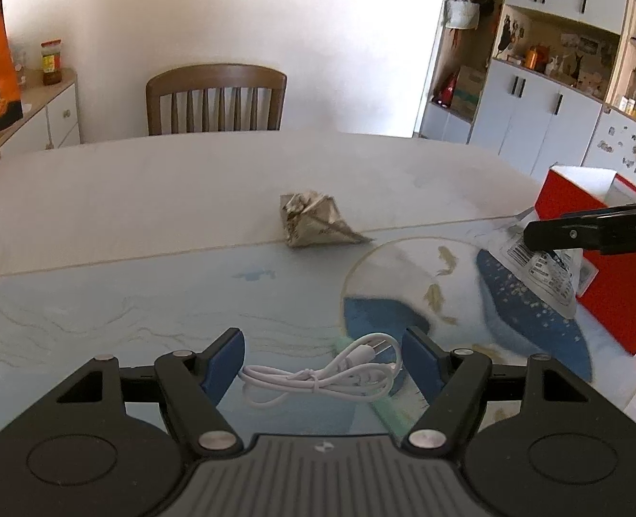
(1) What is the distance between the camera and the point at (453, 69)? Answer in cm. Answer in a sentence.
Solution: The point at (453, 69) is at a depth of 261.3cm.
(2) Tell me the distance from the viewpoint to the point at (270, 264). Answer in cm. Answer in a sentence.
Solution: The distance between the lens and the point at (270, 264) is 29.8cm.
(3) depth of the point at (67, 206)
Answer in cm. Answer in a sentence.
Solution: The range from the camera to the point at (67, 206) is 32.0cm.
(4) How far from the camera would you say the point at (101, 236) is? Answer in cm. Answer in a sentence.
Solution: The point at (101, 236) lies at roughly 29.1cm from the camera.
